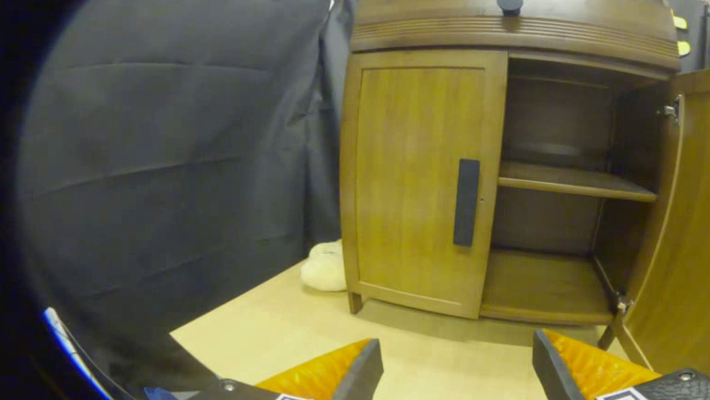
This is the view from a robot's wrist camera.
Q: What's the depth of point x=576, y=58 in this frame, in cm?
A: Around 30.4 centimeters.
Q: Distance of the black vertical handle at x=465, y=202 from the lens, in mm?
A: Around 448 millimeters.
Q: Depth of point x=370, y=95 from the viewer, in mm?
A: Around 503 millimeters.
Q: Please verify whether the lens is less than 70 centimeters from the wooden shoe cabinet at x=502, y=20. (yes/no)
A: Yes.
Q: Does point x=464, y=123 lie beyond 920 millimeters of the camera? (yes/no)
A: No.
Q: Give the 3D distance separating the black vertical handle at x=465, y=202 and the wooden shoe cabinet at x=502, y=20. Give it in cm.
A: Around 35.0 centimeters.
